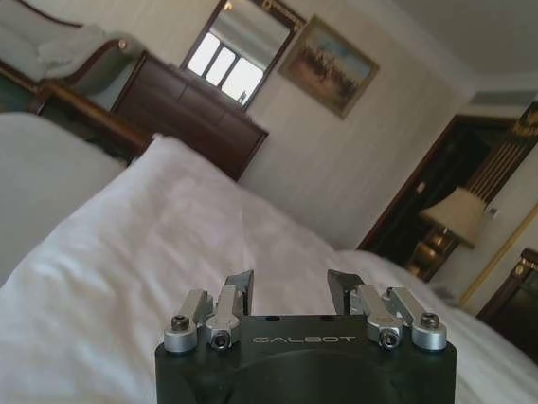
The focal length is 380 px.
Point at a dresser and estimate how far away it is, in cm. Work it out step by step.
Pixel: (164, 100)
Endpoints: (128, 80), (255, 151)
Apparent size = √((255 − 128)² + (151 − 80)²) = 145 px
Actual size ≈ 111.5 cm
Depth = focal length × actual size / apparent size = 380 × 111.5 / 145 = 292.2 cm
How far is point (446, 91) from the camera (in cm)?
368.0
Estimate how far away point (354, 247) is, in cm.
397.3
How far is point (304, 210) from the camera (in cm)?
377.8
